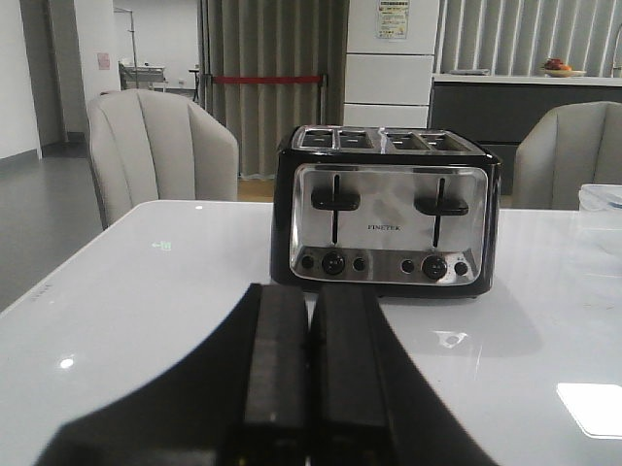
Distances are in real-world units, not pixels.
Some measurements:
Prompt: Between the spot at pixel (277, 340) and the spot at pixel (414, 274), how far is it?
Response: They're about 46.8 cm apart.

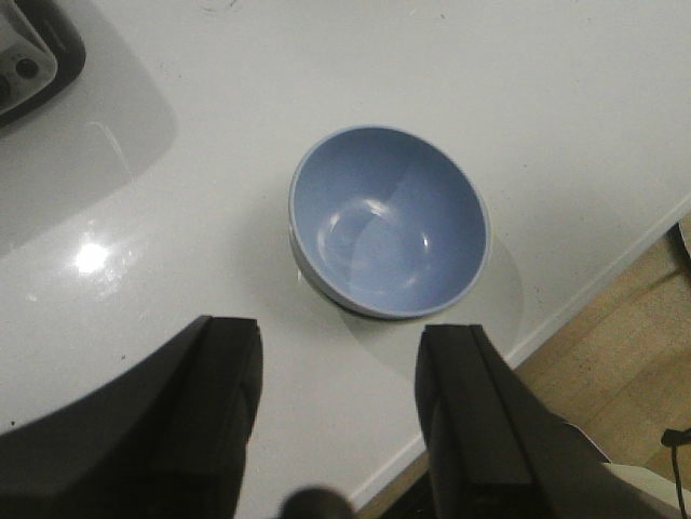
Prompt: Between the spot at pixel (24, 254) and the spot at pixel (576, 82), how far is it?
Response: They're about 46.7 cm apart.

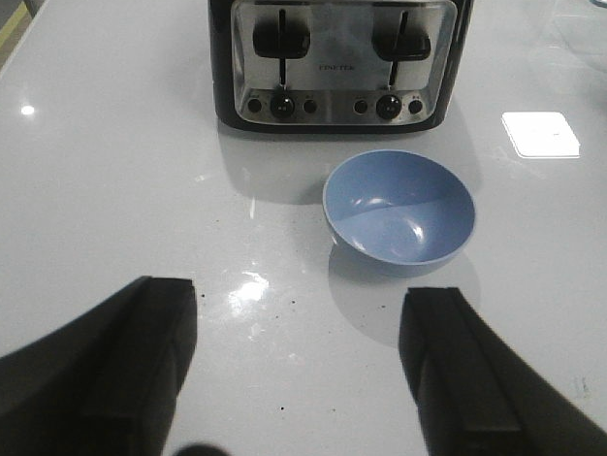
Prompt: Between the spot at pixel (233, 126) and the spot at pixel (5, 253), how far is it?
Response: They're about 25.3 cm apart.

